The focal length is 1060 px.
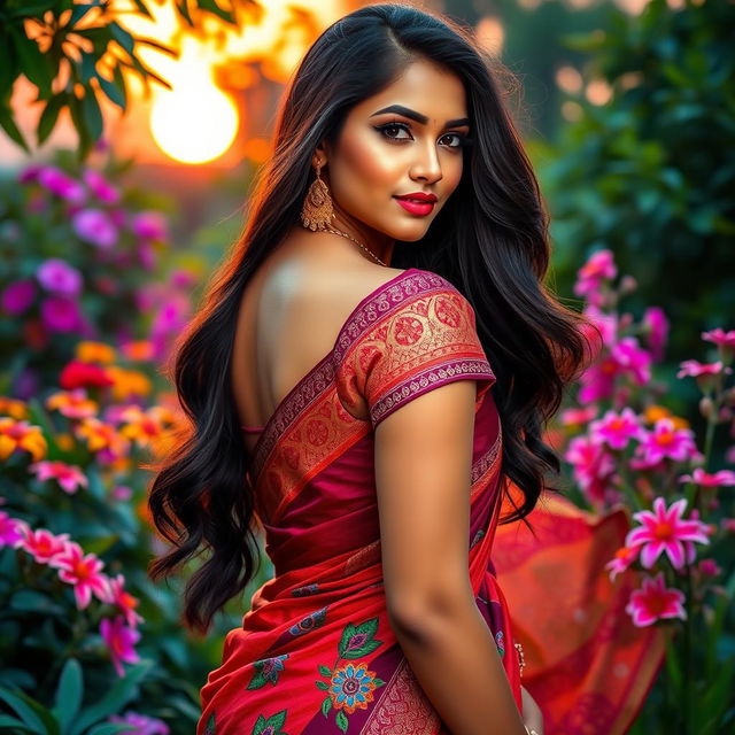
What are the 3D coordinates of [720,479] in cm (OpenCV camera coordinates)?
(78, 25, 234)

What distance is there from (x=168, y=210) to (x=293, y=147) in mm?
4090

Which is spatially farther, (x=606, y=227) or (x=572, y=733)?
(x=606, y=227)

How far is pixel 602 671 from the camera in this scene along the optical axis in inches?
90.5

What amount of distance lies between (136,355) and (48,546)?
2.31 meters

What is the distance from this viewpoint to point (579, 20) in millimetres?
20672

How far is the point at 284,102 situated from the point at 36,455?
4.27 feet

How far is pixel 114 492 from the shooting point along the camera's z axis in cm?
316

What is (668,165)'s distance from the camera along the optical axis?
3787mm

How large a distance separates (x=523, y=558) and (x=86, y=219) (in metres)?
3.24

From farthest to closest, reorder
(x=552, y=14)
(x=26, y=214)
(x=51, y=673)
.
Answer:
(x=552, y=14)
(x=26, y=214)
(x=51, y=673)

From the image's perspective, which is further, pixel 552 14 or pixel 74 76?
pixel 552 14

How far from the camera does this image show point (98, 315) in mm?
5301

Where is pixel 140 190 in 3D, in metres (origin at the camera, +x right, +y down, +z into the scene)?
(-1.16, -0.91, 5.45)

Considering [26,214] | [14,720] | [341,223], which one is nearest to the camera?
[341,223]

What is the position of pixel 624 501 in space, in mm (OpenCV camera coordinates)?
(666, 347, 2762)

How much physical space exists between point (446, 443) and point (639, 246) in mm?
2559

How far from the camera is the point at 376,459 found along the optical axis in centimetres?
145

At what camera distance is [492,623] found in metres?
1.67

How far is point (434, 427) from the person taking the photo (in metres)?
1.42

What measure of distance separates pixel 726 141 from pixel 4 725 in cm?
286

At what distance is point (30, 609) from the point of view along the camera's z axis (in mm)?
2414
